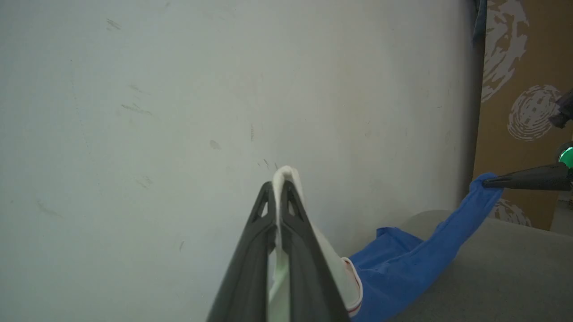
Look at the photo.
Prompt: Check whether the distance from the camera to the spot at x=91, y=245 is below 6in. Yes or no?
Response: No

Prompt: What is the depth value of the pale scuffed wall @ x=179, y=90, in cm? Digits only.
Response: 28.8

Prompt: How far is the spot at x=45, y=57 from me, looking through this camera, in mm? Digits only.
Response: 216

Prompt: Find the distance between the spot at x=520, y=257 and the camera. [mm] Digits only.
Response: 340

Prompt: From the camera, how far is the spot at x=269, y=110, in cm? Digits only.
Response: 35.7

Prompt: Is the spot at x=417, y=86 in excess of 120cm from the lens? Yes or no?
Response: No

